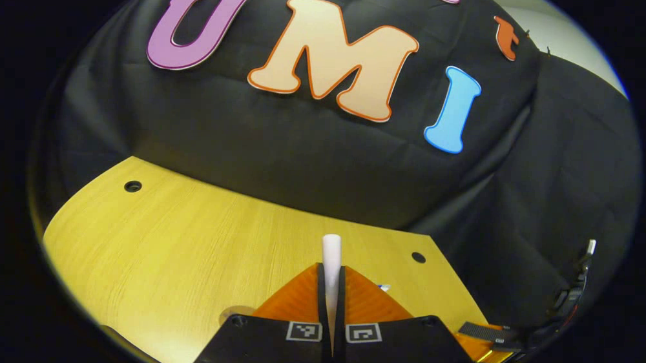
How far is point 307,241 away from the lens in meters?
0.505

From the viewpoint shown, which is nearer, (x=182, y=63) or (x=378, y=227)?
(x=182, y=63)

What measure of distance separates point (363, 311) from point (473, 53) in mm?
761

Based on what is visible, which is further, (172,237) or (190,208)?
(190,208)

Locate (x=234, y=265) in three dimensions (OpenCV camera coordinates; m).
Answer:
(-0.177, 0.187, 0.352)

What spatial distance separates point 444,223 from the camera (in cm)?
72.4

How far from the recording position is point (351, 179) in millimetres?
577

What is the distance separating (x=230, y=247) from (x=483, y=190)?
2.952 ft

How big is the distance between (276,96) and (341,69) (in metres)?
0.163

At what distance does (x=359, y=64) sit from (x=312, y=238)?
19.82 inches

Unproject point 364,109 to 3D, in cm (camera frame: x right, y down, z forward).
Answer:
(10.0, -19.9, 46.8)

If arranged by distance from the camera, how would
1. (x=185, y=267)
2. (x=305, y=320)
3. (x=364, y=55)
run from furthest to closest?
1. (x=364, y=55)
2. (x=185, y=267)
3. (x=305, y=320)

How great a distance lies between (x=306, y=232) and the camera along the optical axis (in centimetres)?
53.6

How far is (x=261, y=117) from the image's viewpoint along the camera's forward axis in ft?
1.478

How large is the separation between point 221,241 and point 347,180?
0.375 metres

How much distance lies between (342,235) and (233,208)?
31.8 cm

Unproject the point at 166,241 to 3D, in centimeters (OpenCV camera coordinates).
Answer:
(-32.2, 13.8, 31.8)

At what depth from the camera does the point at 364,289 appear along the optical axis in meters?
0.103

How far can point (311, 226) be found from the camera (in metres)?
0.570

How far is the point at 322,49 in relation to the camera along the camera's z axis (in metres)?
0.372

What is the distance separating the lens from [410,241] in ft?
2.136

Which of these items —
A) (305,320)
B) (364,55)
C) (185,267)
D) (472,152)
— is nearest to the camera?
(305,320)

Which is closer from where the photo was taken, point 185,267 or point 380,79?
point 185,267
